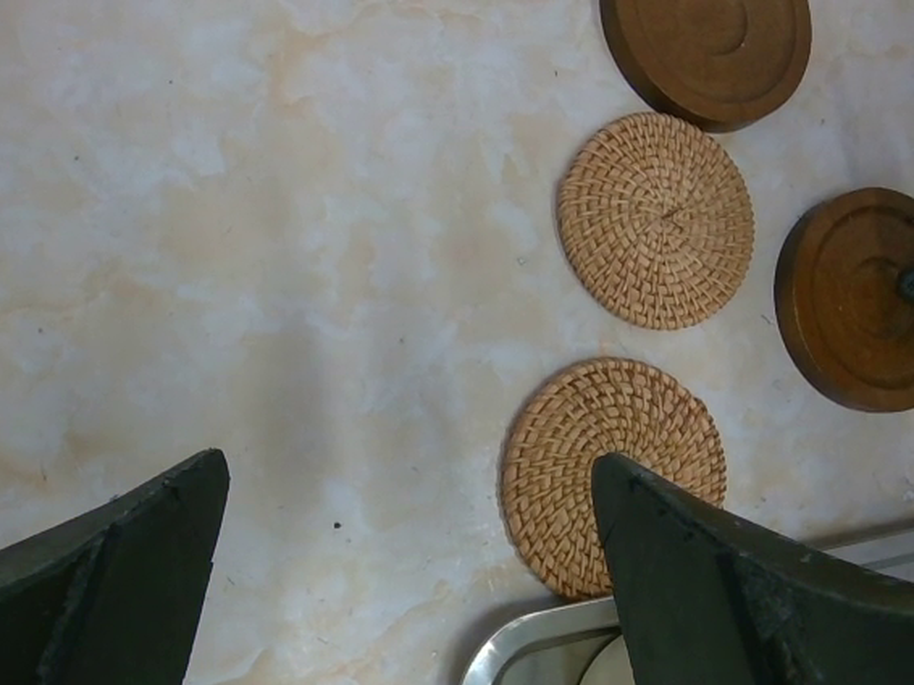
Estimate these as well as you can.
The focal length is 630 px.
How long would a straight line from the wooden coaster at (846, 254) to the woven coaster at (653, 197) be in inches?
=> Around 4.2in.
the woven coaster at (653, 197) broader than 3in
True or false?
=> True.
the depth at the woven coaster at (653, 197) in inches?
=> Around 11.0in.
